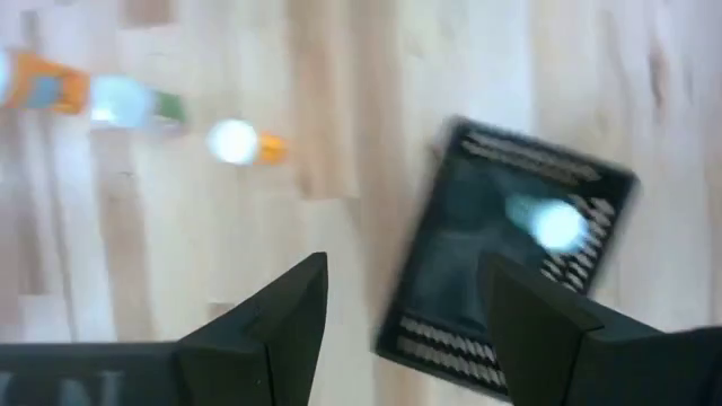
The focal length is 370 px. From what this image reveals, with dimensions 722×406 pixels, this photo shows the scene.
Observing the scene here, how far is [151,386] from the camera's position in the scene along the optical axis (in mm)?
36

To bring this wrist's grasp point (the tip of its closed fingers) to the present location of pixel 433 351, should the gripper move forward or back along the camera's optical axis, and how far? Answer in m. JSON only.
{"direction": "forward", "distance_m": 0.127}

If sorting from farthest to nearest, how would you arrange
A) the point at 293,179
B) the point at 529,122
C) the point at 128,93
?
the point at 293,179 > the point at 529,122 > the point at 128,93

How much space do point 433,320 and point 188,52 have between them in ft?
0.891

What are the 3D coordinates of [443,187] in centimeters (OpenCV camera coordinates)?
(5.6, -1.4, 26.3)

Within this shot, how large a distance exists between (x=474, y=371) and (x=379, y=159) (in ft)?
0.516

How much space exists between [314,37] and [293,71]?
1.12 inches

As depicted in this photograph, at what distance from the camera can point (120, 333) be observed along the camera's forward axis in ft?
1.025

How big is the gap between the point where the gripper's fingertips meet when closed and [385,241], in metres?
0.166

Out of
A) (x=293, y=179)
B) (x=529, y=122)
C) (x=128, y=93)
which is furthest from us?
(x=293, y=179)

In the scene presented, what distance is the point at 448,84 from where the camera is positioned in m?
0.257

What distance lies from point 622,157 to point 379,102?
0.171m

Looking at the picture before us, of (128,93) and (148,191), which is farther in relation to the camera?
(148,191)

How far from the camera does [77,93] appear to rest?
286 millimetres

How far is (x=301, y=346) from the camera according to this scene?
79 mm

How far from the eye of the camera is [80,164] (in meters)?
0.302

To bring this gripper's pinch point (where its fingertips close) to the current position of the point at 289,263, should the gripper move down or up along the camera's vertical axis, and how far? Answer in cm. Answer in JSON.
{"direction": "down", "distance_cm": 2.6}

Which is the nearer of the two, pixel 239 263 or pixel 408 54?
pixel 408 54

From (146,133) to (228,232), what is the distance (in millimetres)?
105

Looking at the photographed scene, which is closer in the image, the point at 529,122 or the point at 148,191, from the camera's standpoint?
the point at 529,122

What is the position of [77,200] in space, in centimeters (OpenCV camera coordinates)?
(-24.5, -0.6, 30.6)

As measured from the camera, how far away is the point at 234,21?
0.273 m

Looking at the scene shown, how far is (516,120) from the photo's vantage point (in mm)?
254

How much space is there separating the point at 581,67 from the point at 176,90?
0.297m

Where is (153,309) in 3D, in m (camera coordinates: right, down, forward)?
(-0.180, 0.087, 0.306)

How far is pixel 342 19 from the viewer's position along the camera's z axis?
26.2 cm

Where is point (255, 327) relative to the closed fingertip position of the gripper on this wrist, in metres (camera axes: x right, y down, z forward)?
(-0.030, 0.002, -0.046)
